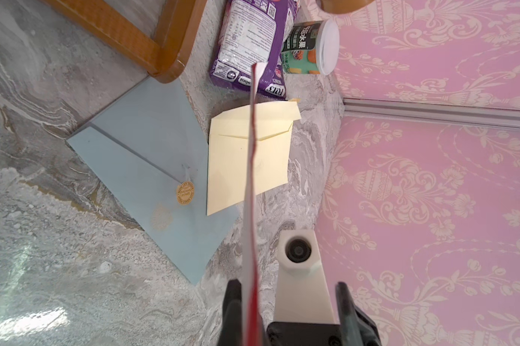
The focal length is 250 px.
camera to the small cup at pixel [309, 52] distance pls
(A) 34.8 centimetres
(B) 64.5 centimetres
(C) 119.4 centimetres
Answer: (A)
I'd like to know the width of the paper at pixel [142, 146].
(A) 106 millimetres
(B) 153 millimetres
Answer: (A)
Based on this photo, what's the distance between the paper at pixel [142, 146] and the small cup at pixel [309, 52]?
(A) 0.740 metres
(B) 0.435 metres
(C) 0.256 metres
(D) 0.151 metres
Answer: (C)
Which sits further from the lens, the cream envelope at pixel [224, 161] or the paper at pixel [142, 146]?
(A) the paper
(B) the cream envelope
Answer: (B)
